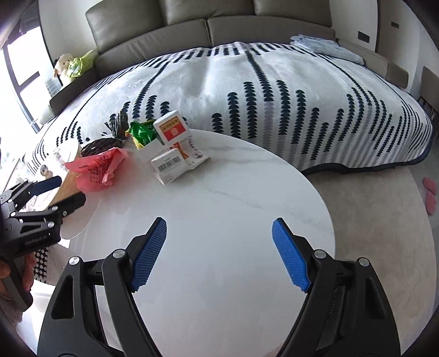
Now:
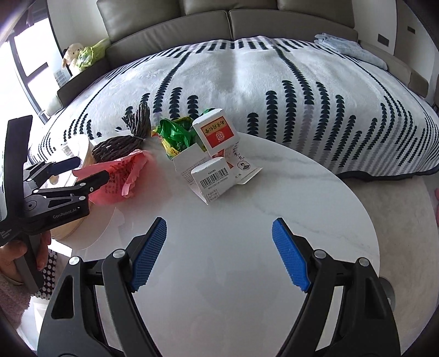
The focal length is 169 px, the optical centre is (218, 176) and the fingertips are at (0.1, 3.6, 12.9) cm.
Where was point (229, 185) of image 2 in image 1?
[182, 169]
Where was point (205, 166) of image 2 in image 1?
[163, 155]
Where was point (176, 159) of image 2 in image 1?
[141, 151]
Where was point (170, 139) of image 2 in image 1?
[138, 136]
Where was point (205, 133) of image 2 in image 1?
[162, 130]
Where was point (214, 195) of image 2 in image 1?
[170, 177]
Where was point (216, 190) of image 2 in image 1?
[171, 174]
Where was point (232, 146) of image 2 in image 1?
[186, 140]
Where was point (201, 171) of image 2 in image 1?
[159, 159]
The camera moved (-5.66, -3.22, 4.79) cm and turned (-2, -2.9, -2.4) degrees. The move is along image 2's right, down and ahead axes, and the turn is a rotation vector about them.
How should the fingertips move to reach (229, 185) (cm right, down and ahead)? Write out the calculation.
Match in image 1: (182, 169)
Lens distortion: small
With the camera's turn undone = (182, 169) rotated by (2, 2.9, 2.4) degrees = (191, 162)
Shift in x = 191 - 229 = -38 px
Pixels from centre = 191 - 218 = -27 px
Depth = (focal length * move right - pixels from centre * move ahead) / shift = (169 * (-5.66) - (-27) * 4.79) / (-38) = (-956.54 - (-129.33)) / (-38) = -827.21 / (-38) = 21.8 cm
Right of the camera: about 1.3 cm
Down from the camera: about 1.0 cm
From the fingertips = (right, down, depth) - fingertips = (1.3, 1.0, 21.8) - (0.1, 3.6, 12.9) = (1.2, -2.6, 8.9) cm
Would closing now pinch that exact spot? no
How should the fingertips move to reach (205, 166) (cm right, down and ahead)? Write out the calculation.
Match in image 1: (163, 155)
Lens distortion: too large to triangulate
Estimated depth: about 20.7 cm
Right of the camera = (x - centre x) * depth / focal length = (205 - 218) * 20.7 / 169 = -1.6 cm
Down from the camera = (y - centre y) * depth / focal length = (166 - 176) * 20.7 / 169 = -1.2 cm
From the fingertips = (right, down, depth) - fingertips = (-1.6, -1.2, 20.7) - (0.1, 3.6, 12.9) = (-1.7, -4.8, 7.8) cm
Would closing now pinch that exact spot? no
